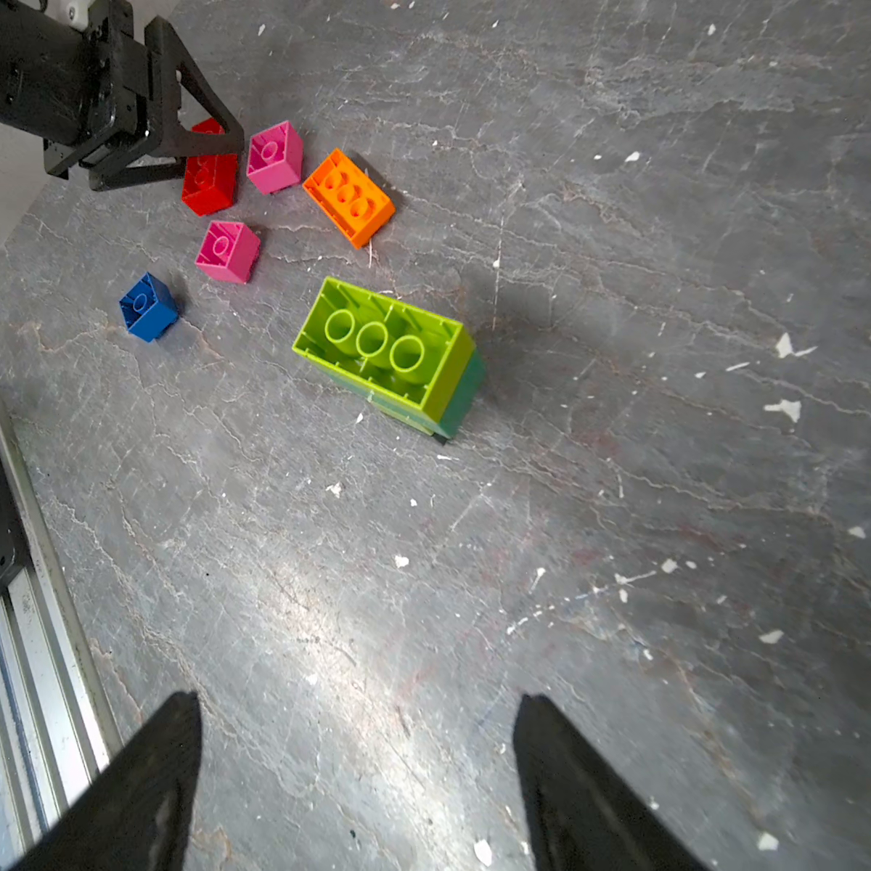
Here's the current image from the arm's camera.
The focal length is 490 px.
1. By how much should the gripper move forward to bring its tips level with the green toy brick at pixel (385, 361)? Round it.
Approx. 0.12 m
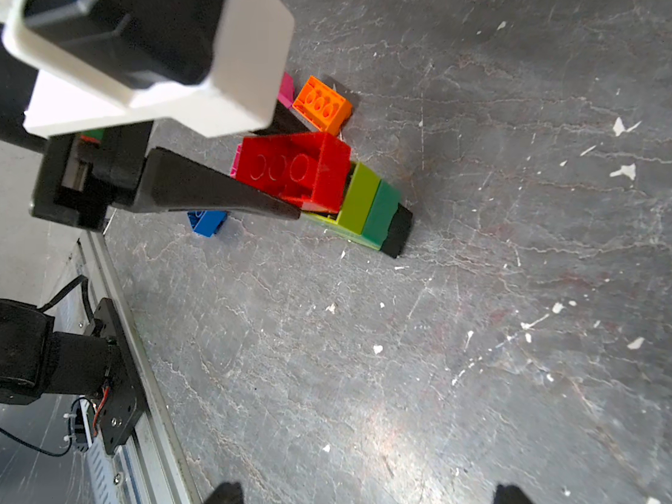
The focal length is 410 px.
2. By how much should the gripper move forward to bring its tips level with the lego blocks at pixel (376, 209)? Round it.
Approx. 0.16 m
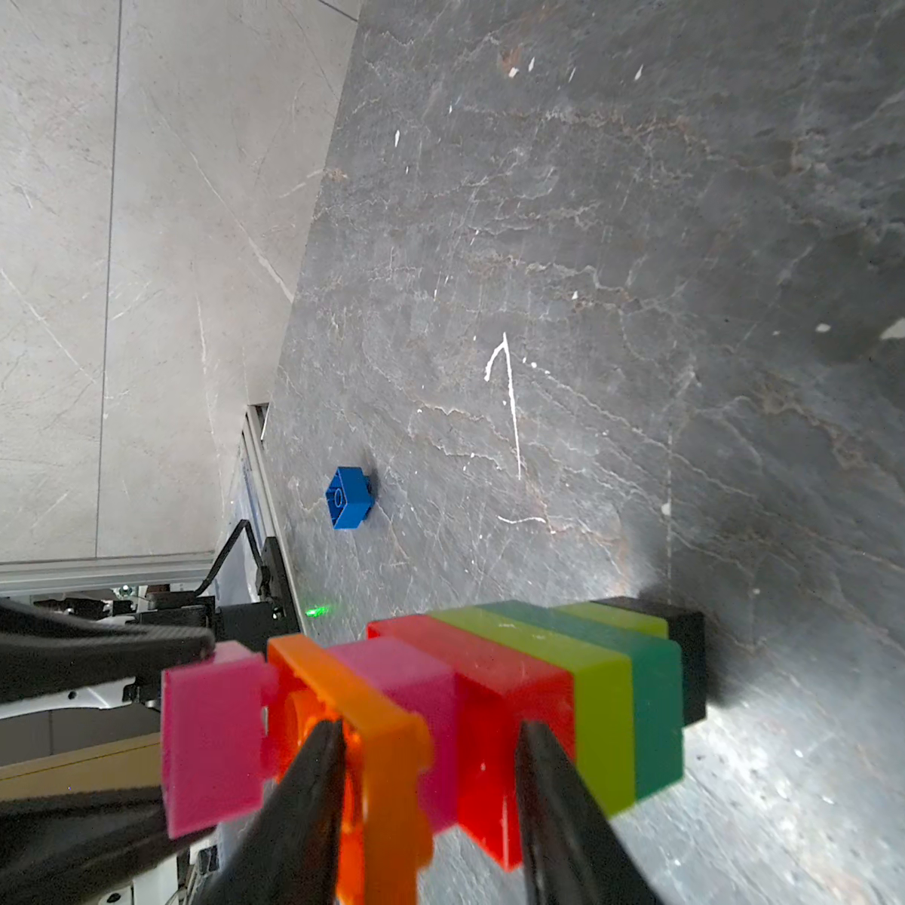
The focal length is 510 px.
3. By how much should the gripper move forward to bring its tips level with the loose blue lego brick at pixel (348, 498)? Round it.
Approx. 0.25 m
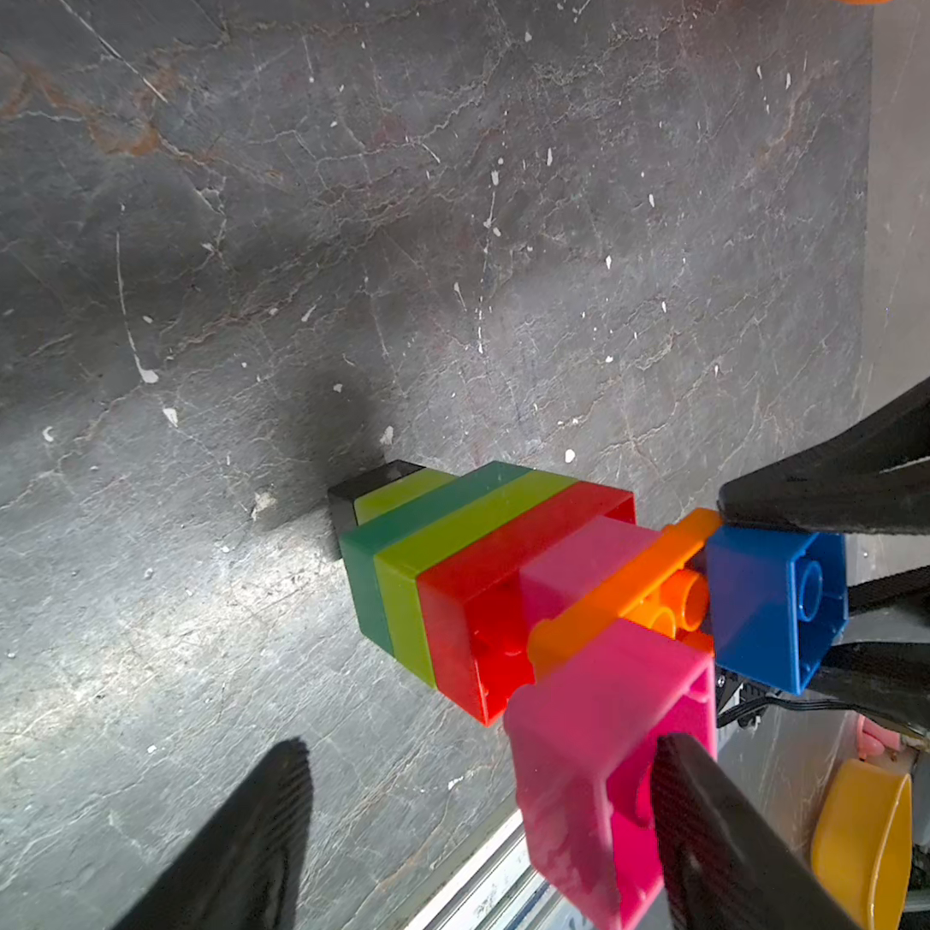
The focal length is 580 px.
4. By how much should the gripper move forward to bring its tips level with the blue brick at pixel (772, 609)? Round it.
Approx. 0.03 m
